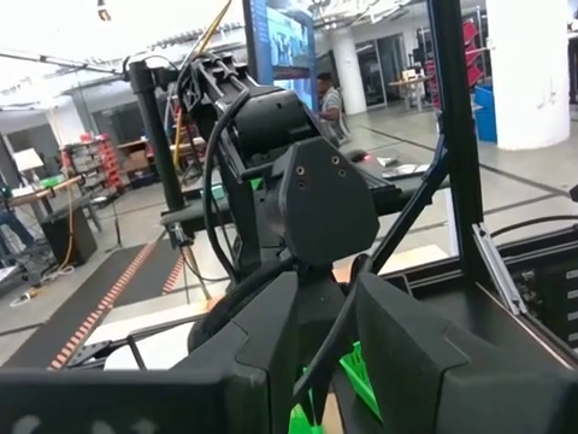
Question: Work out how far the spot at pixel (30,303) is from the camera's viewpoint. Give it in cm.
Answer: 328.6 centimeters

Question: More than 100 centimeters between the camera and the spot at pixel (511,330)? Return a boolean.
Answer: false

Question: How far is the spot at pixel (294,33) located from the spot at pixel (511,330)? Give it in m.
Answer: 0.899 meters

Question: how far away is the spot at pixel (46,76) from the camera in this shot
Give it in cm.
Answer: 480.5 centimeters

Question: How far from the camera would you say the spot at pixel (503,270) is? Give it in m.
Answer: 0.587 meters

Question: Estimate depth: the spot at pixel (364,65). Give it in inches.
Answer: 203.1 inches

